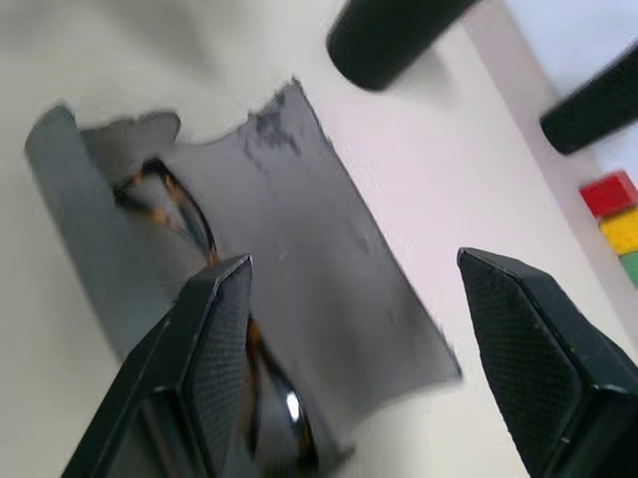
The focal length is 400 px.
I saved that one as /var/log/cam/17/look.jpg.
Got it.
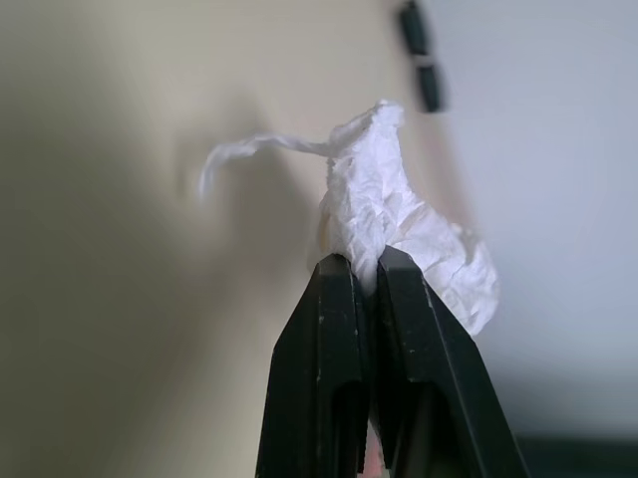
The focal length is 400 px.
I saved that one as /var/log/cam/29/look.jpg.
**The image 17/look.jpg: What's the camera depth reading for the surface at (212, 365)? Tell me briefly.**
Close to 6.8 cm.

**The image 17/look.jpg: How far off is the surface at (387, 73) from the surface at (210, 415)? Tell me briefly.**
Estimated: 27.2 cm.

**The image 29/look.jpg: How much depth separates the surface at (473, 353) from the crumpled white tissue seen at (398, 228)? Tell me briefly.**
Just about 5.2 cm.

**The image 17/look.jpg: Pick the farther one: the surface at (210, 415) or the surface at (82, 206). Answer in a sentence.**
The surface at (82, 206) is further away.

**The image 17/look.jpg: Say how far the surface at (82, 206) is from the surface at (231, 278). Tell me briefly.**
Around 6.5 cm.

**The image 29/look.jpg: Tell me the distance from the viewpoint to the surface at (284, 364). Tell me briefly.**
6.3 cm, roughly.

